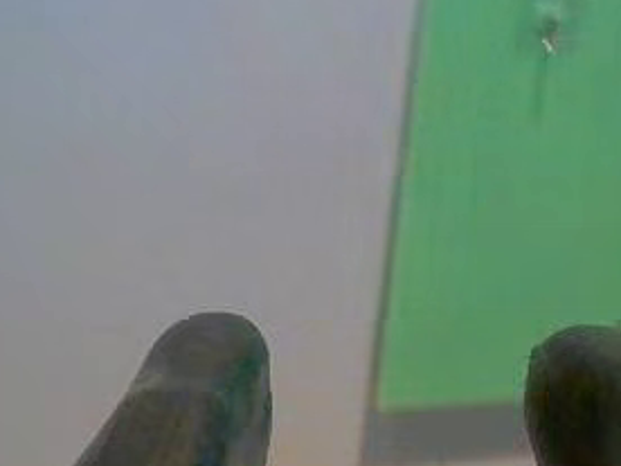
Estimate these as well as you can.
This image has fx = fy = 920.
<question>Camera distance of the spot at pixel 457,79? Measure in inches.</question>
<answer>That's 22.6 inches.</answer>
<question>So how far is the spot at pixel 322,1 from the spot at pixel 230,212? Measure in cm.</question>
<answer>They're about 13.8 centimetres apart.</answer>
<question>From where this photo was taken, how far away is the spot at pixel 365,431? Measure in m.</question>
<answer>It's about 0.647 metres away.</answer>
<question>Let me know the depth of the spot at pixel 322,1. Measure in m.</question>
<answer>Around 0.541 metres.</answer>
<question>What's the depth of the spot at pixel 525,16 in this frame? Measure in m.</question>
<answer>It's roughly 0.571 metres from the lens.</answer>
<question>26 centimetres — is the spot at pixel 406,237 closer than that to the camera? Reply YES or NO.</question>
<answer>NO</answer>
